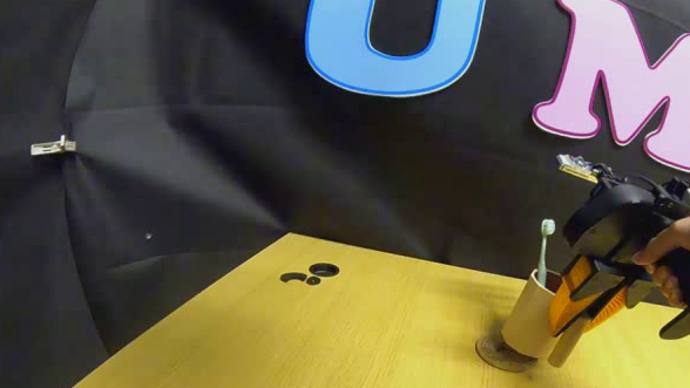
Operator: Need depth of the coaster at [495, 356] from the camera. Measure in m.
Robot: 0.418 m.
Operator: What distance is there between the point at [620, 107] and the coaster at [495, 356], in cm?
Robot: 49.8 cm.
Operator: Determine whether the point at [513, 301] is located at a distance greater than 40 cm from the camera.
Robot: Yes.
